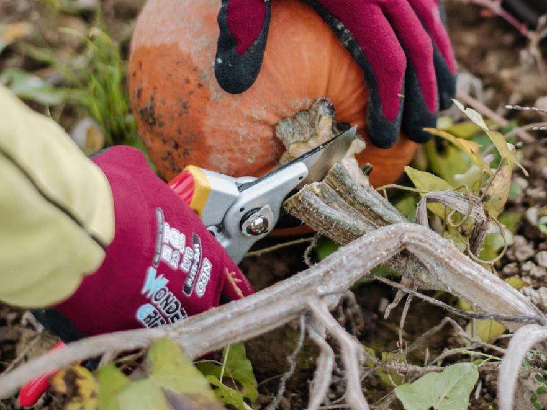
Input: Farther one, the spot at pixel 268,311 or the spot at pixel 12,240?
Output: The spot at pixel 268,311.
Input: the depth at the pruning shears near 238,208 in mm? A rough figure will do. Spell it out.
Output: Four hundred ninety millimetres.
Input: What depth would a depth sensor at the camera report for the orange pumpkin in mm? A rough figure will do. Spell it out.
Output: Five hundred eighteen millimetres.
